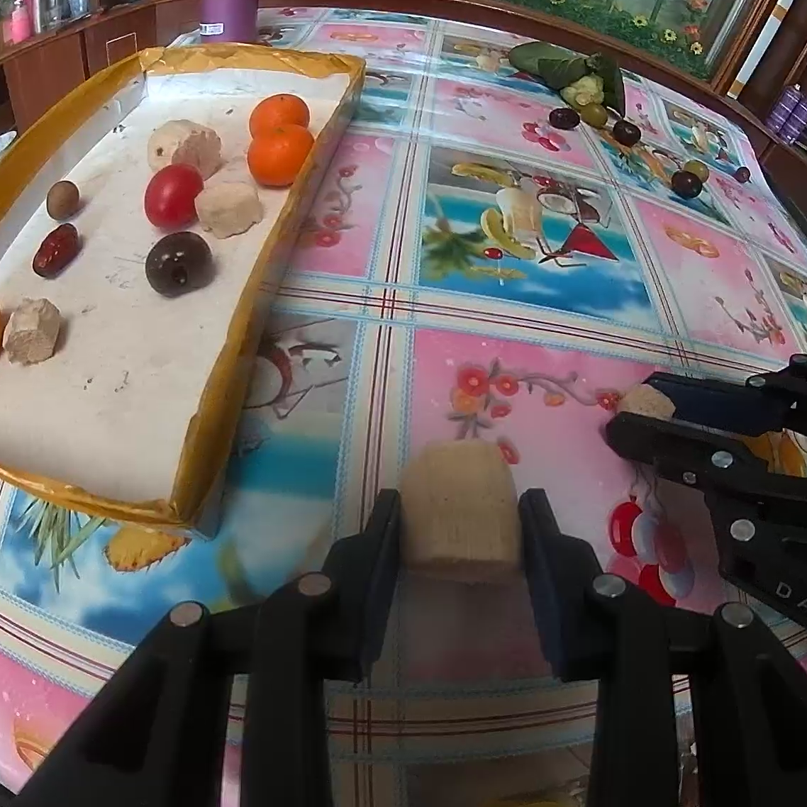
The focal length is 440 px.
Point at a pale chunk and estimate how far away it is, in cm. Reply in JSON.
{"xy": [645, 403], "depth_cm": 15.8}
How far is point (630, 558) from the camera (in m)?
0.14
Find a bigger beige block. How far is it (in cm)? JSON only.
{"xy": [461, 515], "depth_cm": 9.9}
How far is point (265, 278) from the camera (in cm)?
12.6
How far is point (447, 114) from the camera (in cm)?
27.5
